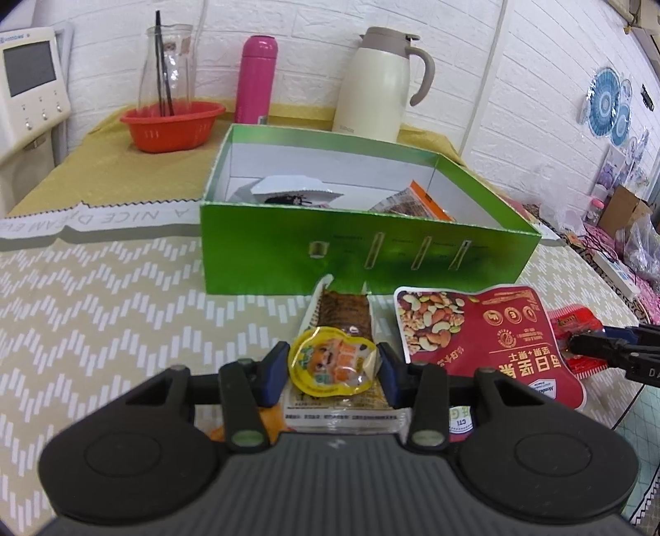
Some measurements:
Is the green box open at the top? Yes, it is open
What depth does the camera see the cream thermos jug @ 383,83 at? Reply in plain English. Looks like 474 mm.
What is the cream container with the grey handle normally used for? Holding and pouring drinks
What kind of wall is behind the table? A white brick-patterned wall
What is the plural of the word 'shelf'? Shelves
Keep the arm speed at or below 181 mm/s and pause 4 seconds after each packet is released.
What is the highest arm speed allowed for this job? The highest arm speed allowed is 181 mm/s.
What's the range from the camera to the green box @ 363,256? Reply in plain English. It's about 206 mm away.
